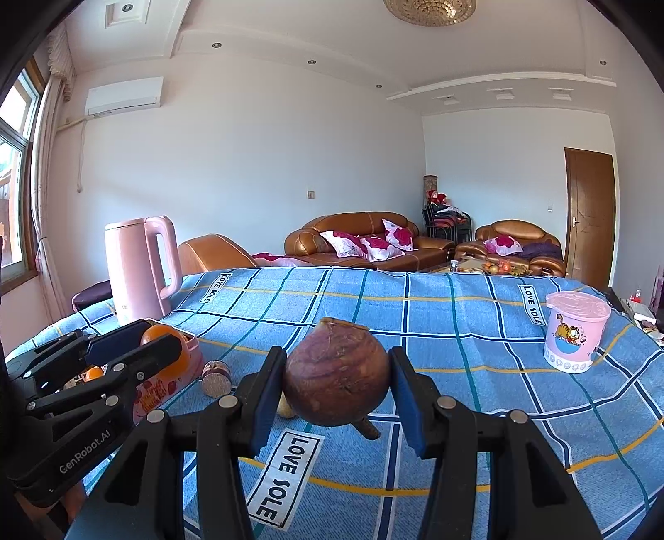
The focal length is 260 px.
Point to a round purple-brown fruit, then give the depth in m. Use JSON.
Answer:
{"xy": [337, 371], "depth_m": 0.091}

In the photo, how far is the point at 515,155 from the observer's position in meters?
2.83

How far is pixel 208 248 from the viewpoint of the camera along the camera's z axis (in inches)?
49.32

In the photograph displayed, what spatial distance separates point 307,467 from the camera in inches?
6.20

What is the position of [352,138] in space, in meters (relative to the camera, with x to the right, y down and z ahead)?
(0.234, -1.980, 3.014)

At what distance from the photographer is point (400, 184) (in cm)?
373.6

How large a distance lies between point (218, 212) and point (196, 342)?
2284 mm

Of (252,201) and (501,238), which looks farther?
(501,238)

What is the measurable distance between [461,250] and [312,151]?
7.436ft

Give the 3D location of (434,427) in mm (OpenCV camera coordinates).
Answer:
(30, 42, 64)

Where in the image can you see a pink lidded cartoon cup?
[575, 336]

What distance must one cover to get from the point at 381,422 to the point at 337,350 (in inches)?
5.86

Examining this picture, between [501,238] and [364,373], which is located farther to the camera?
[501,238]

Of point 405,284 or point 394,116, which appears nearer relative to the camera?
point 405,284

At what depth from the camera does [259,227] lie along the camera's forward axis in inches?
98.64

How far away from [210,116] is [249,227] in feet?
4.13

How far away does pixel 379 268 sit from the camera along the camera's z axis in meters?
2.34

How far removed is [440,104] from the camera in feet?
10.39

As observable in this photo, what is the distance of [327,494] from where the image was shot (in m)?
0.13
